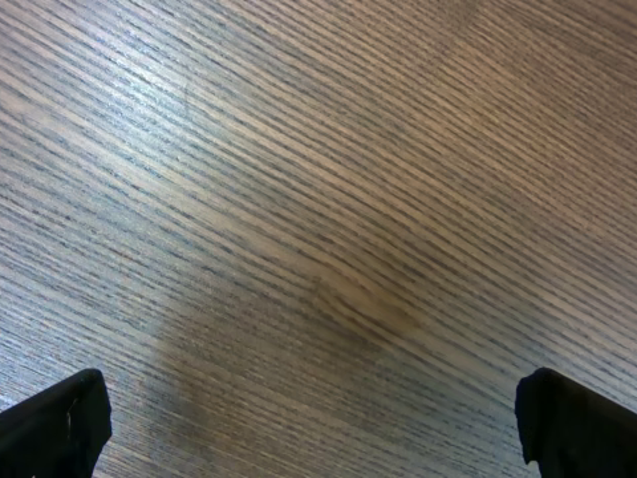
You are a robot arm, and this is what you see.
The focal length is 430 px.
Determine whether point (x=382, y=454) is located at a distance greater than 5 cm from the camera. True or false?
true
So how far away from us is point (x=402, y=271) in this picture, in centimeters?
12.4 cm
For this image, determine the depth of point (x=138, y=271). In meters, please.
0.118 m
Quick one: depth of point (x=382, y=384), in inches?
4.9 in
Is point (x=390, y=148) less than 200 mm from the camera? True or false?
true
